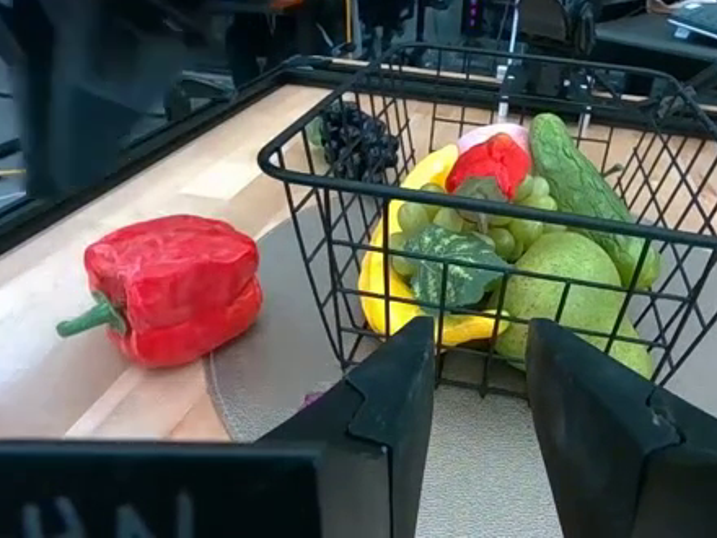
Approaching the cucumber to sweep it apart from the red pepper at pixel (171, 268): come at it from the right or left, in camera terms? Answer in JSON.
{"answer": "left"}
Which side of the frame, right or left, would you cut away to lose the curved yellow toy banana while keeping the cucumber? Answer in JSON.
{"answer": "left"}
To check whether a tray fits between them, you run a ruler from the curved yellow toy banana toward the red pepper at pixel (171, 268). Which way in the picture does it point, right or left? Answer in JSON.
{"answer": "left"}
